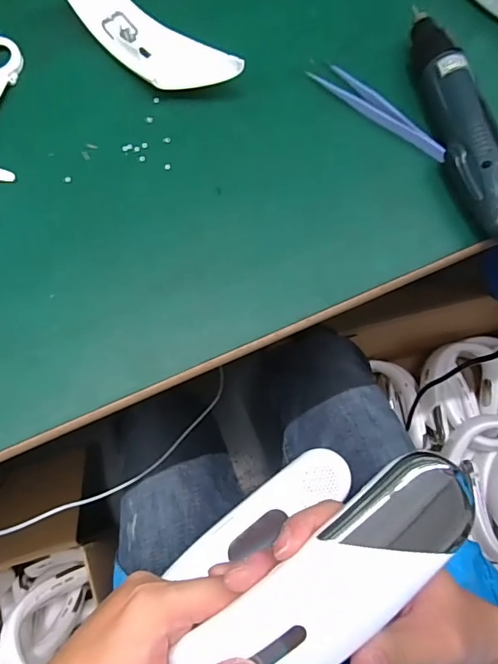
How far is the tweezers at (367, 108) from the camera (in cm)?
36.9
